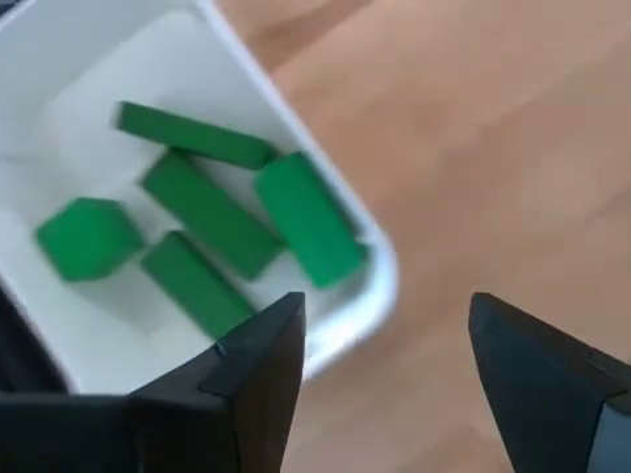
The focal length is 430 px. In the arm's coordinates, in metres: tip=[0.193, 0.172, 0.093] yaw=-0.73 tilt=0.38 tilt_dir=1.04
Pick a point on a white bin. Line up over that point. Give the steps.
White bin: at (30, 149)
Going straight down, the gripper lands at: (394, 300)
Gap right in the image ~ -0.190 m
Gap up in the image ~ 0.071 m
Image right, in the arm's axes = (cos(yaw), sin(yaw)) = (cos(-0.73), sin(-0.73)) = (0.745, -0.667)
Image up, in the arm's axes = (-sin(yaw), cos(yaw)) = (0.667, 0.745)
Move = gap right * image right + gap up * image up = -0.190 * (0.745, -0.667) + 0.071 * (0.667, 0.745) = (-0.094, 0.180) m
Goal = tip + move = (0.193, 0.172) + (-0.094, 0.180) = (0.099, 0.352) m
Length of the move = sqrt((-0.094)**2 + 0.180**2) = 0.203 m
Lined up already (within 0.02 m)? 0.203 >= 0.02, so no
